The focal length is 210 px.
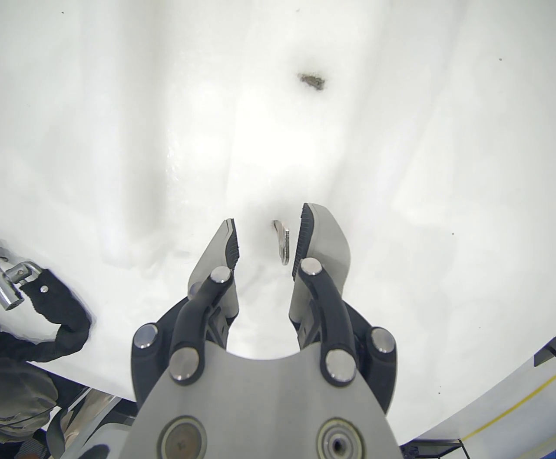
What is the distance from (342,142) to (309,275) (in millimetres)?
93

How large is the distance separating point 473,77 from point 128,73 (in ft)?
0.701

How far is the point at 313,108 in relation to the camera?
0.396 feet

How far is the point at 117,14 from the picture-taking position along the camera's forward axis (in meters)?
0.102

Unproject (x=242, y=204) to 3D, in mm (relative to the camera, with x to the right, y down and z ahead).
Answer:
(-19, -12, 151)

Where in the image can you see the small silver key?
[281, 241]

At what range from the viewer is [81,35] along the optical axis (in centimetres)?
11.9

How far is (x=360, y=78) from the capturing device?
115 millimetres

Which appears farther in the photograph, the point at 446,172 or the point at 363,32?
the point at 446,172

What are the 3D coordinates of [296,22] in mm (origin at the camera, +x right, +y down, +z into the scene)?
(15, -105, 102)

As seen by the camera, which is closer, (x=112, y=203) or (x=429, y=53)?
(x=429, y=53)

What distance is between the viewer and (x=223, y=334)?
8.2 cm

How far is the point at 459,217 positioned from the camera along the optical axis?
157 mm

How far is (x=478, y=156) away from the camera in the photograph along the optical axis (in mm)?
136

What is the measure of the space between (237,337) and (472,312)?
255 mm

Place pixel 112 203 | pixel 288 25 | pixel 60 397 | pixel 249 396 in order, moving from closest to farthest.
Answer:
pixel 249 396, pixel 288 25, pixel 112 203, pixel 60 397

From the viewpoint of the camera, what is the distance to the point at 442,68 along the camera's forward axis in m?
0.116

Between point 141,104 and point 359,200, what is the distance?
0.524 ft
